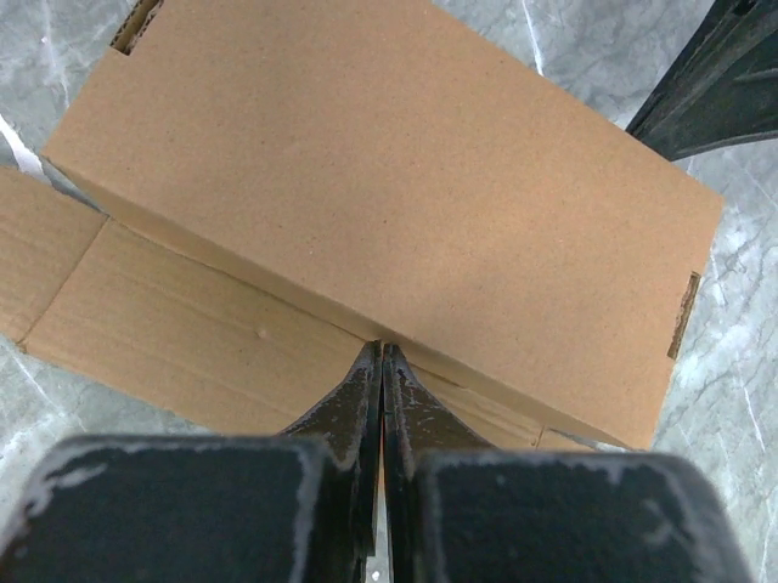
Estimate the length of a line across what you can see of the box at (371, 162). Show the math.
True span ≈ 17.8 cm
Opposite edges: (117, 38), (686, 316)
Span in pixels = √((686 - 117)² + (316 - 38)²) = 633 px
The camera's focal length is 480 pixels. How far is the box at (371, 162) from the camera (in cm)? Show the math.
Distance = focal length · true span / span in pixels = 480 · 17.8 / 633 = 13.5 cm
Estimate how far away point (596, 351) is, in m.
0.141
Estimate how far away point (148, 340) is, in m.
0.152
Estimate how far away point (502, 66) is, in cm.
14.1
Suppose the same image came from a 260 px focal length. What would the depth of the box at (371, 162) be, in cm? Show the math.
Distance = focal length · true span / span in pixels = 260 · 17.8 / 633 = 7.3 cm
